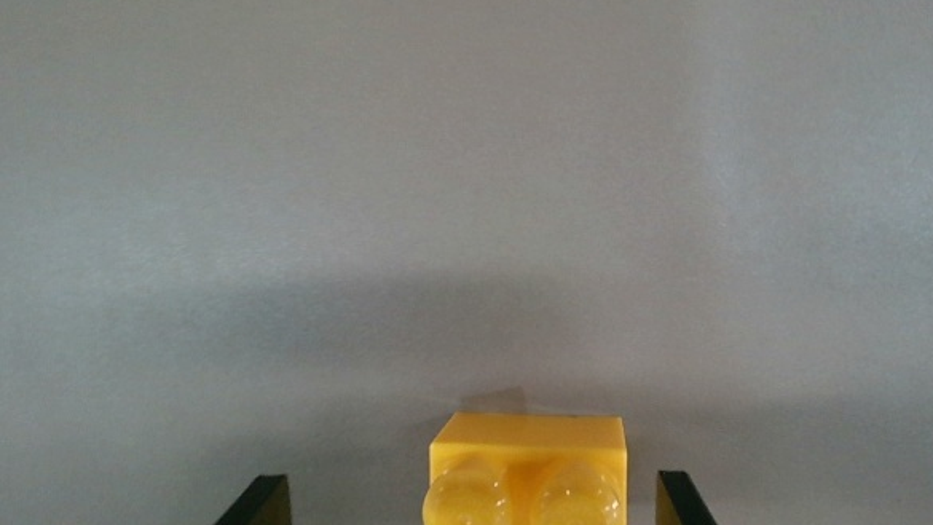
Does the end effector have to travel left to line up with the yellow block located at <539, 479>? nope
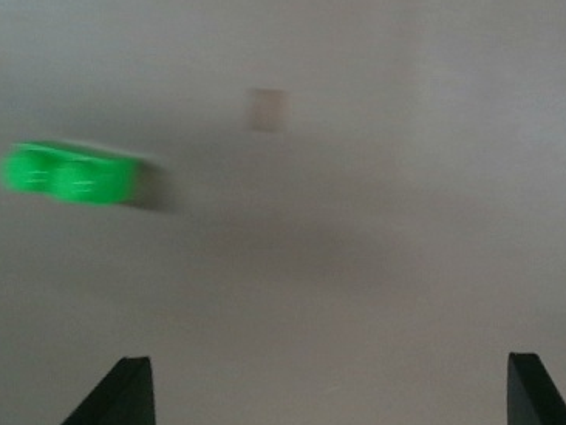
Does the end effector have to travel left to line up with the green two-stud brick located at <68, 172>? yep
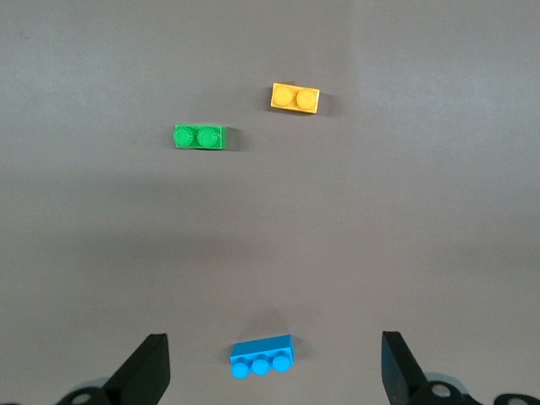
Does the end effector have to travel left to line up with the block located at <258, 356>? yep
